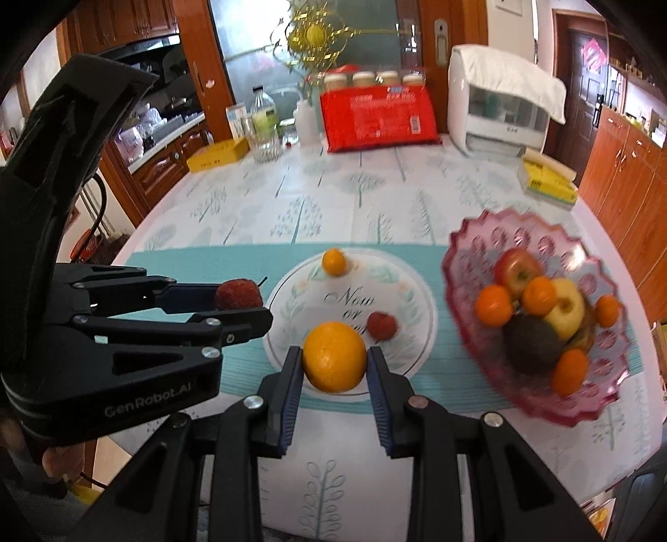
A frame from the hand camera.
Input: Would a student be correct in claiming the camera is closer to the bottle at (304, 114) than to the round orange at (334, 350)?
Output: No.
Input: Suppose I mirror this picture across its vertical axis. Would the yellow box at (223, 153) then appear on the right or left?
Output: Right.
